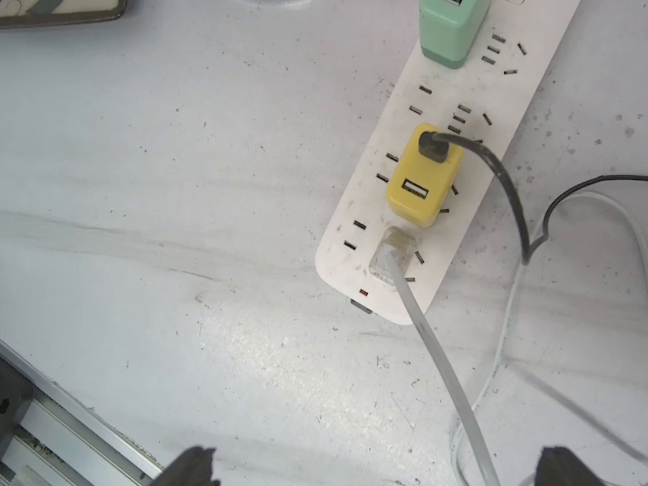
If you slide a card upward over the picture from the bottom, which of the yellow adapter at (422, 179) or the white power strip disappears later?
the white power strip
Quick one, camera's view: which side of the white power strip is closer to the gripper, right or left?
left
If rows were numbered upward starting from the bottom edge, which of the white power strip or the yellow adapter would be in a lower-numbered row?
the yellow adapter
